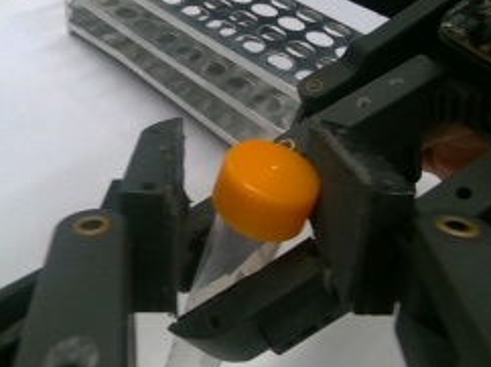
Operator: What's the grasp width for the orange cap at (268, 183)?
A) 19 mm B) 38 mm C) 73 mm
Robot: A
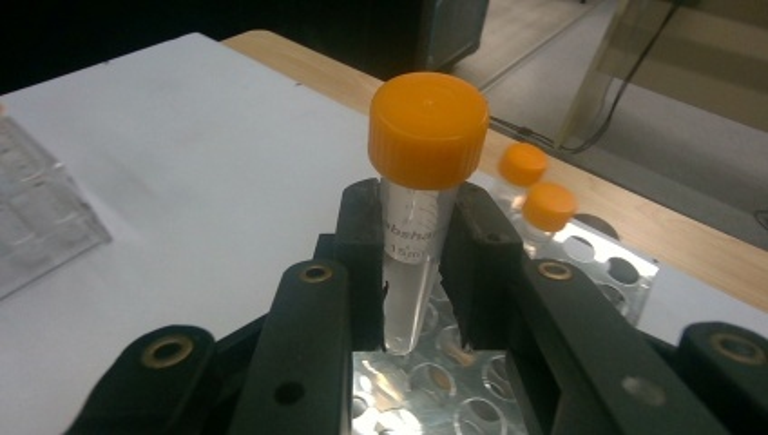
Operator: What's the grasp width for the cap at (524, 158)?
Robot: 18 mm
